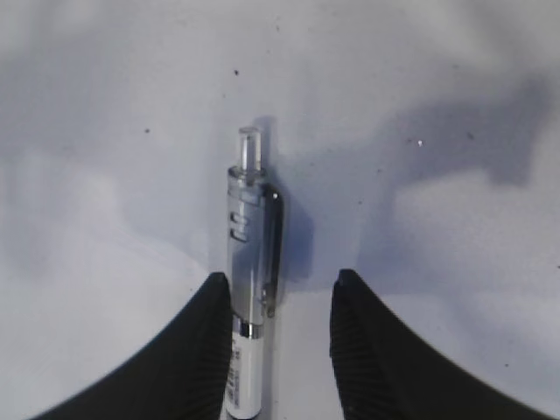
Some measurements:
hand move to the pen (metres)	left: 0.006; up: 0.023; forward: 0.005
